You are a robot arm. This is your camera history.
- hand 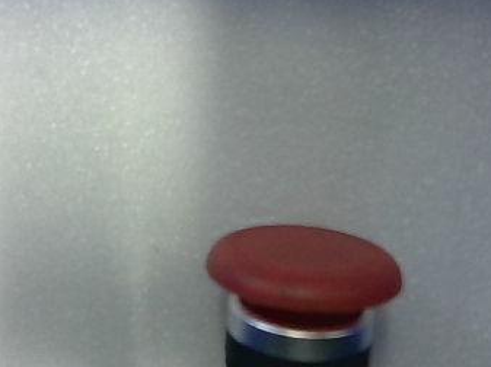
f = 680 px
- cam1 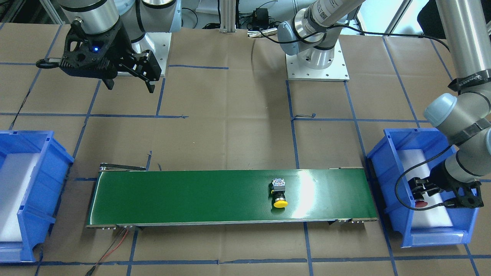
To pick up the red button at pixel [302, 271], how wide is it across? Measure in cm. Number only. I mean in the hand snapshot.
3.7

